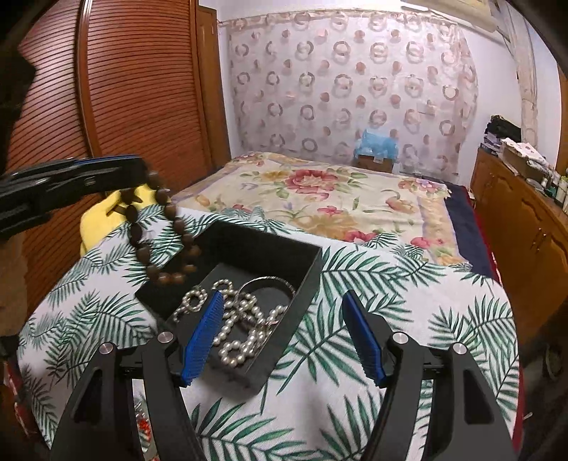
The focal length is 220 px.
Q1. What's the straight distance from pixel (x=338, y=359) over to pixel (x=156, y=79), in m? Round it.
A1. 1.25

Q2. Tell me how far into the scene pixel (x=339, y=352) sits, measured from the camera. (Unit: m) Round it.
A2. 0.17

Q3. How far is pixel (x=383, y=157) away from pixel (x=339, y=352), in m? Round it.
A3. 1.81

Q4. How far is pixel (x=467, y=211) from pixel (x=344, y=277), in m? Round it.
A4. 1.04

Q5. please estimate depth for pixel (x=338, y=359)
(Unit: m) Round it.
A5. 0.16

